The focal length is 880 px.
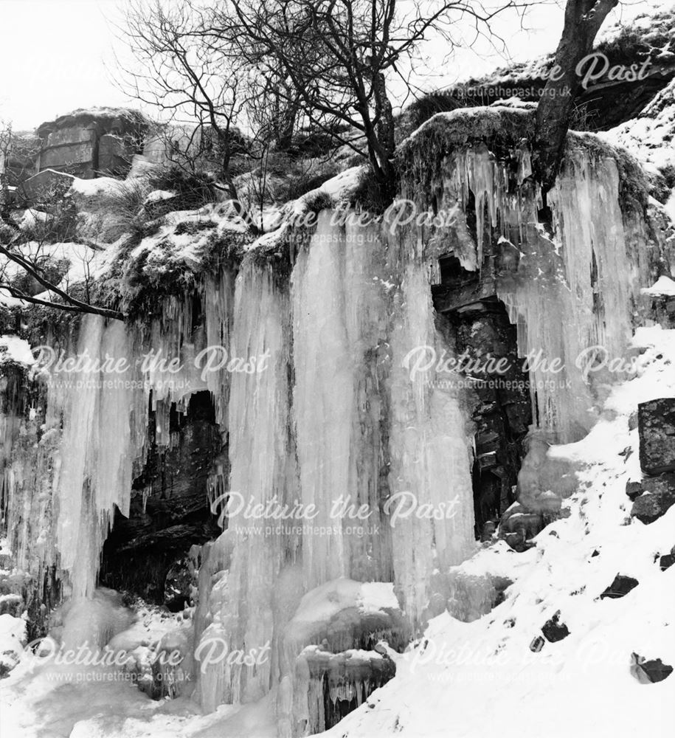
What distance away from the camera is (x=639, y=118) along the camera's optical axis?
1284 cm

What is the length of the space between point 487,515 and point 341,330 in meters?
2.78

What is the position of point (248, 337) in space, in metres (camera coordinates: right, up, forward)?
(-1.16, 0.41, 11.54)

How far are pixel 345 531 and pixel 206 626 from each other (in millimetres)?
2821

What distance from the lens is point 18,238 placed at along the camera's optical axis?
15797 millimetres

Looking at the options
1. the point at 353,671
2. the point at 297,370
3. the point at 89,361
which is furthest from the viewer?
the point at 89,361

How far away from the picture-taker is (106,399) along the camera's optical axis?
41.4 feet

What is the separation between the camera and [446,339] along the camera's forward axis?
10430 millimetres

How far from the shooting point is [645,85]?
13.2 meters

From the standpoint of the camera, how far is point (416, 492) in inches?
380

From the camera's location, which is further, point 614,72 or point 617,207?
point 614,72

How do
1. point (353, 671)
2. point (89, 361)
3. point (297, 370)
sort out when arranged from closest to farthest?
point (353, 671) → point (297, 370) → point (89, 361)

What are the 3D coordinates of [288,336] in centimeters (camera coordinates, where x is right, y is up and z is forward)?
(-63, 41, 1123)

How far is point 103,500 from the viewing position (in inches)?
483

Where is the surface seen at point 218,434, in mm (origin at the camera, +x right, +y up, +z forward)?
(-1717, -944, 12781)

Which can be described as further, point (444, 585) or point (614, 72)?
point (614, 72)

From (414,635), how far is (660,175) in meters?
6.86

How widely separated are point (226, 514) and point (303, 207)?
435 centimetres

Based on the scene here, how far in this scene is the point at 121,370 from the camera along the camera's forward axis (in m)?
12.6

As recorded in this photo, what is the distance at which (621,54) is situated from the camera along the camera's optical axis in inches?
518

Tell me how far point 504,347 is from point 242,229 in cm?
416

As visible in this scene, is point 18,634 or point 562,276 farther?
point 18,634

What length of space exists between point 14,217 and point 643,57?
11.3 meters
